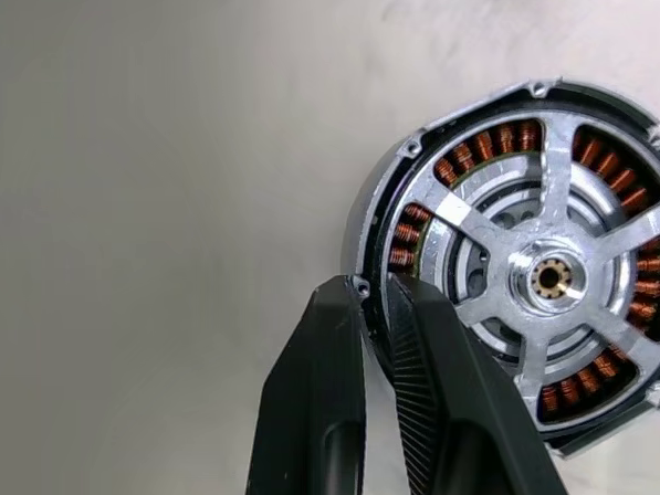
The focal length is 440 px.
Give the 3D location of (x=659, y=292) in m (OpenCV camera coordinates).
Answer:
(0.082, 0.011, 0.109)

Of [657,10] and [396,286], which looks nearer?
[396,286]

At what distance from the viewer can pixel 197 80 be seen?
0.115 meters

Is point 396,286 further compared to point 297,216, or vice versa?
point 297,216

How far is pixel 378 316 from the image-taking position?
0.340 feet

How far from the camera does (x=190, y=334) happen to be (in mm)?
113

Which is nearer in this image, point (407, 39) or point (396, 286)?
point (396, 286)

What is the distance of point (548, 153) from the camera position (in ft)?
0.334

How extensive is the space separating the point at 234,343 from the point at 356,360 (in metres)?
0.057

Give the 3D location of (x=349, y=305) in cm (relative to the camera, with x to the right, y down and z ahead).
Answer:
(0.4, 1.1, 7.9)

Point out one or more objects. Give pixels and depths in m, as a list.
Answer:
- motor housing [435,213]: 0.102 m
- spoked rotor [551,274]: 0.101 m

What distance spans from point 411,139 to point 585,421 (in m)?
0.078

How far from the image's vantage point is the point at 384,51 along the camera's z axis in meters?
0.127

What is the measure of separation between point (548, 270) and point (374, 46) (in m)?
0.078

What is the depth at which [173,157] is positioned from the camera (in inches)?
4.49

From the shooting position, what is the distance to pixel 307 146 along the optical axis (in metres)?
0.123

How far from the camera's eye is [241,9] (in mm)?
117

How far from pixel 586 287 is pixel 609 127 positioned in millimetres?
38
